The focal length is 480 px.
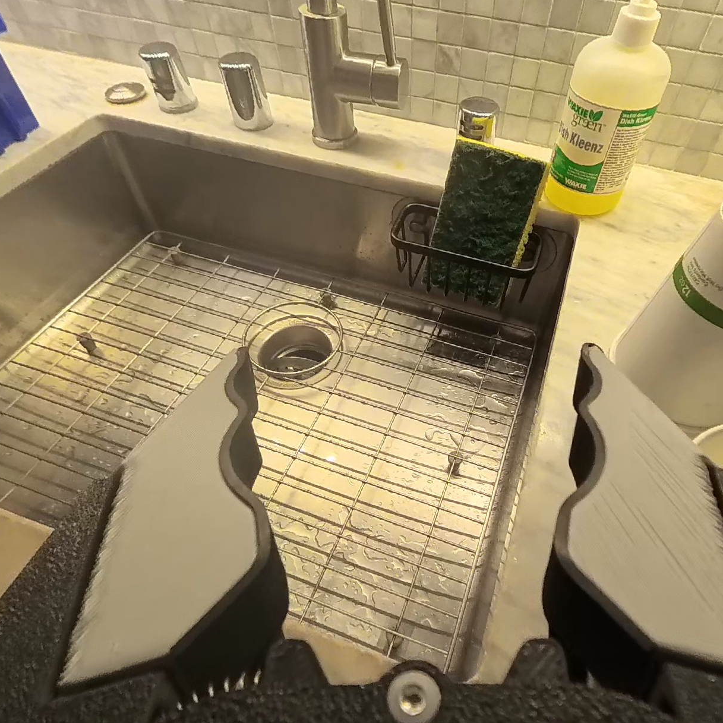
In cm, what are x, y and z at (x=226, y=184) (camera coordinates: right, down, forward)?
(-15.8, -21.4, 63.1)

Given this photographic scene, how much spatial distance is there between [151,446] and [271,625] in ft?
0.142

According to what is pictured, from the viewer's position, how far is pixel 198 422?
103 mm

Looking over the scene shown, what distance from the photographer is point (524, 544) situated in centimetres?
26.4

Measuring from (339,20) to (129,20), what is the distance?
0.339 metres

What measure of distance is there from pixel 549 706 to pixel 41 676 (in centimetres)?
5.9

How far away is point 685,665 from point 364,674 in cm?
21.8

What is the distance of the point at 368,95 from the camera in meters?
0.504

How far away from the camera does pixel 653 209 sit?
462 mm

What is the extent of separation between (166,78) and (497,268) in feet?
1.426

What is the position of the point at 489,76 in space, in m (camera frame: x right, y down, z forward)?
(0.144, -0.304, 0.523)

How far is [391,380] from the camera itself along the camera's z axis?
1.856ft

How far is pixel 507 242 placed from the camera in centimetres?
48.2

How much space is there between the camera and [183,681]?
0.061 metres

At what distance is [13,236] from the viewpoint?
57.6 centimetres

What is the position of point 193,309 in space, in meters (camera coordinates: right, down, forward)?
(-0.208, -0.062, 0.656)

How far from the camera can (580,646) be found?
6.5 cm
